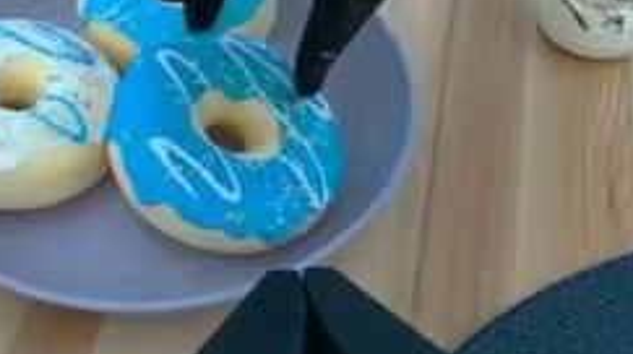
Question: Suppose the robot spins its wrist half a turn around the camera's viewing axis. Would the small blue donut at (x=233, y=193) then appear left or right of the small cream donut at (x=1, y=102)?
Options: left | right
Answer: left

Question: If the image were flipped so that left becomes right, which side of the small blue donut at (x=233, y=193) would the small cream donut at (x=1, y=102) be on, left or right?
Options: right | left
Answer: right

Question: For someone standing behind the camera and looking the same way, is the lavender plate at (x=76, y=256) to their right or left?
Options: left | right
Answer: left

